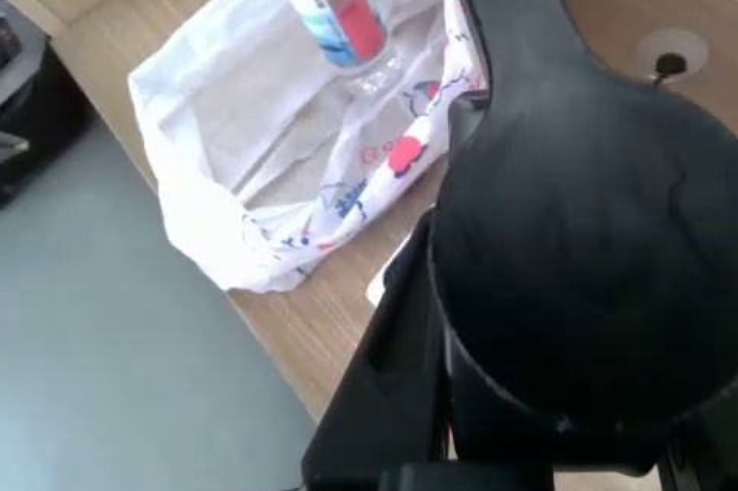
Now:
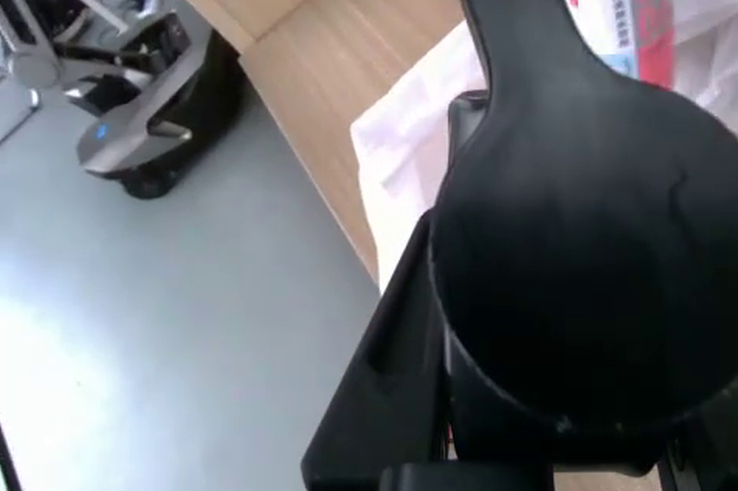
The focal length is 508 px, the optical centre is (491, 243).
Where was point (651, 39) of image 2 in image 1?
[345, 1]
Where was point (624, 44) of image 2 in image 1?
[321, 5]
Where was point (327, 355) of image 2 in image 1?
[191, 355]
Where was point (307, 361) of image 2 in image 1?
[170, 364]
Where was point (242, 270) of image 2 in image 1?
[95, 281]
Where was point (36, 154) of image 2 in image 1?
out of view
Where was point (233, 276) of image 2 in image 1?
[84, 288]
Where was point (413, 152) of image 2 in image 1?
[188, 100]
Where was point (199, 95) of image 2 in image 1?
[34, 102]
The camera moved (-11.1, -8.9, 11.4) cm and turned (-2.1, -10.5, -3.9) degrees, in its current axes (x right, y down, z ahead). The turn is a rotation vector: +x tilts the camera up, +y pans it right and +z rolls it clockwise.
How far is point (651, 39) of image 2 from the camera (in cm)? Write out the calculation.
Same point in image 1: (345, 1)
Lens distortion: small
Corrected for the turn = (345, 1) rotated by (2.1, 10.5, 3.9) degrees = (457, -20)
Disparity in x = 457 - 651 = -194 px
Pixels from centre = 457 - 491 = -34 px
Depth = (focal length * move right - pixels from centre * move ahead) / disparity = (508 * (-11.1) - (-34) * 11.4) / (-194) = (-5638.8 - (-387.6)) / (-194) = -5251.2 / (-194) = 27.1 cm
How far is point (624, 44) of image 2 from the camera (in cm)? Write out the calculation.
Same point in image 1: (321, 5)
Lens distortion: small
Corrected for the turn = (321, 5) rotated by (2.1, 10.5, 3.9) degrees = (434, -16)
Disparity in x = 434 - 624 = -190 px
Pixels from centre = 434 - 491 = -57 px
Depth = (focal length * move right - pixels from centre * move ahead) / disparity = (508 * (-11.1) - (-57) * 11.4) / (-190) = (-5638.8 - (-649.8)) / (-190) = -4989 / (-190) = 26.3 cm
